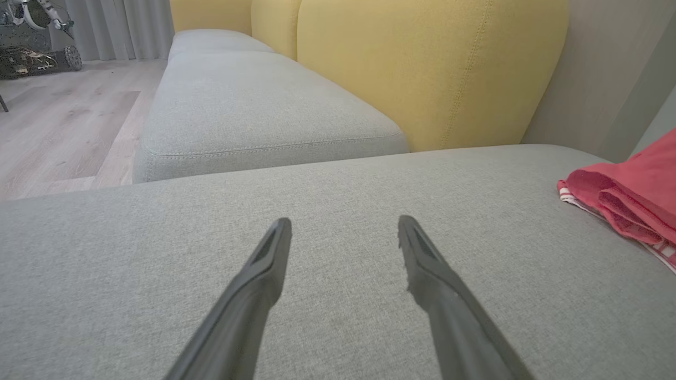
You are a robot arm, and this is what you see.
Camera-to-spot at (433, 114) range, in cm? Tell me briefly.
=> The depth is 62.5 cm.
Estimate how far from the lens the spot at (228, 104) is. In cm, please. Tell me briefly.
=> The camera is 57.8 cm from the spot at (228, 104).
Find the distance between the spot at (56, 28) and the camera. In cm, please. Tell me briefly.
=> The depth is 219.4 cm.
